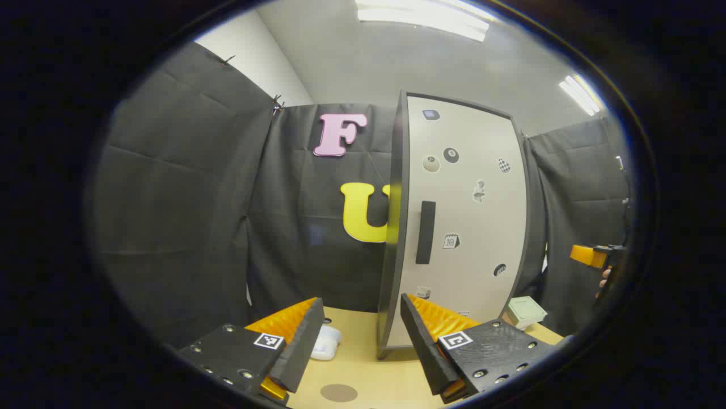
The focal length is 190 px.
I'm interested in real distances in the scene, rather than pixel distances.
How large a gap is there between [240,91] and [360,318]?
1556 mm

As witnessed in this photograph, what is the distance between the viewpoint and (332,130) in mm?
965

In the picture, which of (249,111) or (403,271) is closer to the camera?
(403,271)

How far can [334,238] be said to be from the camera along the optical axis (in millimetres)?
862

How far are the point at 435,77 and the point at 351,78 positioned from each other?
99.6 centimetres

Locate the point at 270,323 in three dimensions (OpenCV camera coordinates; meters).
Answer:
(-0.063, 0.091, 0.088)

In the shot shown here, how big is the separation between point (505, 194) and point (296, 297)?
42.70 inches

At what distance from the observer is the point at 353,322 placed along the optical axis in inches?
27.87

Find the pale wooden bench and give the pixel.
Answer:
(363, 372)

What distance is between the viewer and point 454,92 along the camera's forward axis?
1543mm

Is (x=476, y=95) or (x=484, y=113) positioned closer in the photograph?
(x=484, y=113)

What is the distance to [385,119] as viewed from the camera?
0.979 metres

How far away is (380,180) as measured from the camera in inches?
35.59

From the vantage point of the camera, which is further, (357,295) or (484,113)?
(357,295)

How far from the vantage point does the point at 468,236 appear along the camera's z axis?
39.9 centimetres

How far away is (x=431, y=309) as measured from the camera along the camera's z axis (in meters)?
0.109

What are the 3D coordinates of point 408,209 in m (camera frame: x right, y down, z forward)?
(0.108, 0.007, 0.409)

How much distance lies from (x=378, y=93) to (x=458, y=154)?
2.096 metres
